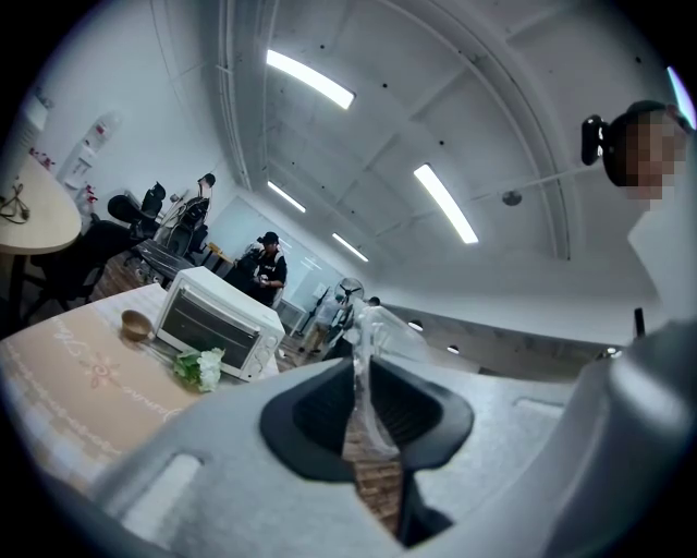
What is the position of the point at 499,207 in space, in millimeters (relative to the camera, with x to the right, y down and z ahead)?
(2301, -1104, 2033)

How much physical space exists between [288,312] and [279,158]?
14.574ft

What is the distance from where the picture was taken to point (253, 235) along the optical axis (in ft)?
13.842

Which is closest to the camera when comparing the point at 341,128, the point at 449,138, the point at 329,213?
the point at 449,138

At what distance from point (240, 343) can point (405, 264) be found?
205.45 inches

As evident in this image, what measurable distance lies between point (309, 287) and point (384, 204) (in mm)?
3153

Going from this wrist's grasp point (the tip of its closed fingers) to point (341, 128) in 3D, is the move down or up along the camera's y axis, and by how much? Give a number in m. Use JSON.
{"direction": "up", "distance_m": 2.684}

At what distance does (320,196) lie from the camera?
4.353 metres

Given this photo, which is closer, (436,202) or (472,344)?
(436,202)

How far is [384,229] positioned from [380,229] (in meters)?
0.147

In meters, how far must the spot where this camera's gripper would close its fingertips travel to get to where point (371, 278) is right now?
5.828

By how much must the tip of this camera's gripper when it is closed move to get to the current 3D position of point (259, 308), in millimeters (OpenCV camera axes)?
(-428, 90, 543)

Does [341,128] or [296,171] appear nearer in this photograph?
[341,128]

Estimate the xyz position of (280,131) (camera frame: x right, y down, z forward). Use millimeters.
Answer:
(-1742, -3350, 2869)

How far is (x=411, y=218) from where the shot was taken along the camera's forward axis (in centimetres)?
359.0

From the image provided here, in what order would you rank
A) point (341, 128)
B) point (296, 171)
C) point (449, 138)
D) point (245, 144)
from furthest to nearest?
point (296, 171) → point (245, 144) → point (341, 128) → point (449, 138)

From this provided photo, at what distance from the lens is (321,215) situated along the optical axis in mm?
5172

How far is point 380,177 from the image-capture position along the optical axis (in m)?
2.990

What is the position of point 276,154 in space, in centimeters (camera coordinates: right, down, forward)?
(-223.2, -341.7, 371.7)

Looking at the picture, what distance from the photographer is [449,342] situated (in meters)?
6.054

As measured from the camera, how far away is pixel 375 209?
4.006 m

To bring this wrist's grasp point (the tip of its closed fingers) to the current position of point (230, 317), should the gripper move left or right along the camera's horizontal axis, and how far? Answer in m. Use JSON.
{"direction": "left", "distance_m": 0.426}

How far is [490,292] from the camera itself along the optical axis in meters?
2.594

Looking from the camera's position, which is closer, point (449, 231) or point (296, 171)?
point (449, 231)

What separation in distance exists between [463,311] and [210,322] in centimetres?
362.1

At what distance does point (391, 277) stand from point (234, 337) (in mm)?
5252

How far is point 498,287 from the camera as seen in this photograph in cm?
250.7
